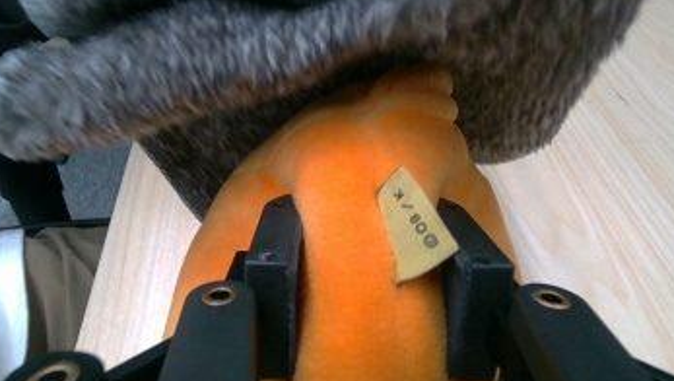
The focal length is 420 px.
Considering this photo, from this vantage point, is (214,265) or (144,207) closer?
(214,265)

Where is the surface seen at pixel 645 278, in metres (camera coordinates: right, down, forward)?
(0.155, 0.044, 0.217)

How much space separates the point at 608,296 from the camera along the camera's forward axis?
210 millimetres

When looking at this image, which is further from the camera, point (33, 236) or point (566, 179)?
point (33, 236)

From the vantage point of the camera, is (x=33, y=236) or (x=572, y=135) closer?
(x=572, y=135)

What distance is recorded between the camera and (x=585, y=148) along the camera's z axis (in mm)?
278

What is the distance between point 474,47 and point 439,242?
5.6 cm

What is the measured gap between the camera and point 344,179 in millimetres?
85

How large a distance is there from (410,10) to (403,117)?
21 mm

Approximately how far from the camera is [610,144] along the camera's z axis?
0.925 ft

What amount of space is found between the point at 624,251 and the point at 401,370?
21.0 centimetres

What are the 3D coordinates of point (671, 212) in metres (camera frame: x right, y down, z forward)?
(0.188, 0.013, 0.245)

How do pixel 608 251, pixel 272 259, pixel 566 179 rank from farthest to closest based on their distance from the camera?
pixel 566 179
pixel 608 251
pixel 272 259

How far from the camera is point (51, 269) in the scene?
0.285 meters

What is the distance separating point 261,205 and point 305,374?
0.126ft

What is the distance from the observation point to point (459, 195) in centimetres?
9.9

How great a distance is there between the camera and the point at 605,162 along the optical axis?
27.1 cm

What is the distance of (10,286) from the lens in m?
0.268

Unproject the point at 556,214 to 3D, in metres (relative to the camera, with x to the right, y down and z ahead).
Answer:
(0.123, 0.014, 0.242)

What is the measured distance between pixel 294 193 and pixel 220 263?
0.073 ft

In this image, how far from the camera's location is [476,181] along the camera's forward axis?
10.9 centimetres

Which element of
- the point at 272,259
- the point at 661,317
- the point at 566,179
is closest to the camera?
the point at 272,259
